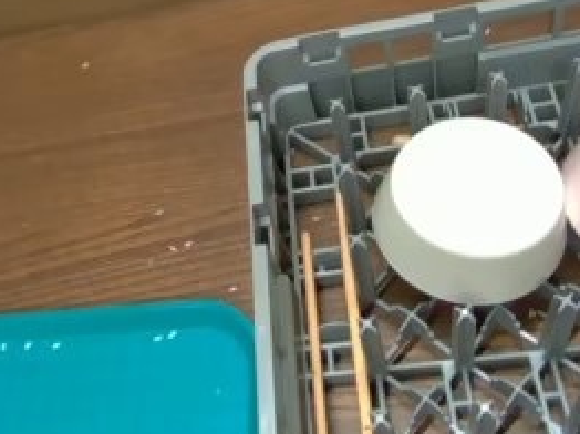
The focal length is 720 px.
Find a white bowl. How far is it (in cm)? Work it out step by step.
Position in the image: (468, 207)
Edges: (373, 210), (561, 210)
Size in pixels = 561 − 373 = 188 px
True size ≈ 10.7 cm
Depth = focal length × true size / size in pixels = 720 × 10.7 / 188 = 41.0 cm
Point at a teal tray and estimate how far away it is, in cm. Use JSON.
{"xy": [69, 415], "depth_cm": 50.5}
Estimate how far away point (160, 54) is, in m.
0.69
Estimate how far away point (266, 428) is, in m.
0.37
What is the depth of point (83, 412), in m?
0.50
